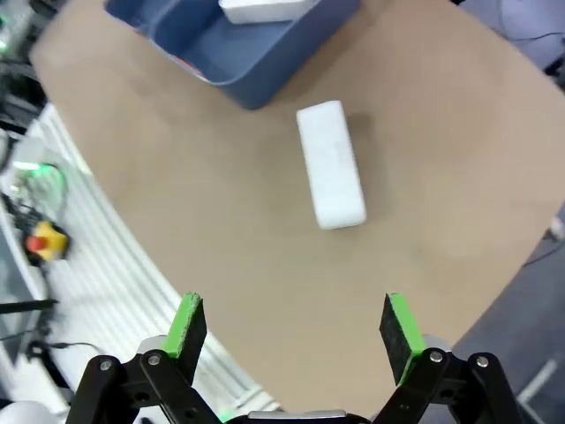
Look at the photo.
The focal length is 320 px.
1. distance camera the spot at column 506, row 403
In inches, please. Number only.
2.7
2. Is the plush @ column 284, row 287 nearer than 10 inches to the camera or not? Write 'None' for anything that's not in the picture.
None
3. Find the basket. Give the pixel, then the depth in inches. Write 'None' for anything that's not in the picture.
column 257, row 66, 12.9 inches
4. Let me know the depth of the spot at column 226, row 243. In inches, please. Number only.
16.2
